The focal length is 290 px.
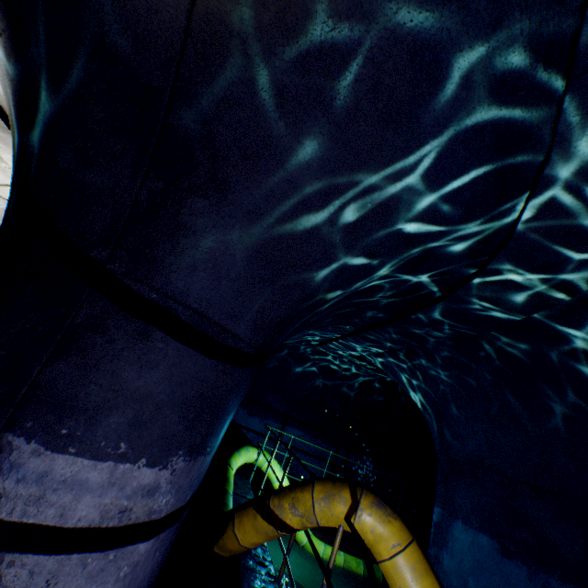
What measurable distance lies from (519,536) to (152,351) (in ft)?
18.8

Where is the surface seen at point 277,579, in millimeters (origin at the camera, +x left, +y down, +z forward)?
(210, 3533, 3641)

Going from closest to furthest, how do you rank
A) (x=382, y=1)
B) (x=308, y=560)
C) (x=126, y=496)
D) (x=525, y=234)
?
(x=382, y=1)
(x=126, y=496)
(x=525, y=234)
(x=308, y=560)

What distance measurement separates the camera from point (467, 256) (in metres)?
2.82

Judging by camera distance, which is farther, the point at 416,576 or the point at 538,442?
the point at 538,442

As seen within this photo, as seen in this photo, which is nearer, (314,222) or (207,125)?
(207,125)

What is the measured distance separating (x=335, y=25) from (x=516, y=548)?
6.41 m

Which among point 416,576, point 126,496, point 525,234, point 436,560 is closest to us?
point 126,496

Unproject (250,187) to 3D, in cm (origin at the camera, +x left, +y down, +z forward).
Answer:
(26, -64, 178)

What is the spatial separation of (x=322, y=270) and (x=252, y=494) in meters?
6.00

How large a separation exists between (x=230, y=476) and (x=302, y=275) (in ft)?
16.0

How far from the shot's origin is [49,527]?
4.95ft

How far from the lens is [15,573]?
143cm

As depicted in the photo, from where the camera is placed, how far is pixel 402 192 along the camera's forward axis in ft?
6.73

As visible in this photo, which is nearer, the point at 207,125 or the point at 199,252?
the point at 207,125

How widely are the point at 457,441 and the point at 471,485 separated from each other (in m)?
0.72

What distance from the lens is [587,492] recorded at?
3.62 m

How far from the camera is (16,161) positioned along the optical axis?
6.91ft

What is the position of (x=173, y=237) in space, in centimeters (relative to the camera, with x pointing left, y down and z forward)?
(72, -34, 175)

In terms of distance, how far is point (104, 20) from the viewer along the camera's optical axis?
147 cm

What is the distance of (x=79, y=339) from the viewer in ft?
5.37

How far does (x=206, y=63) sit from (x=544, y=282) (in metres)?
3.14

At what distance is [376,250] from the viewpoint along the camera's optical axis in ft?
8.23
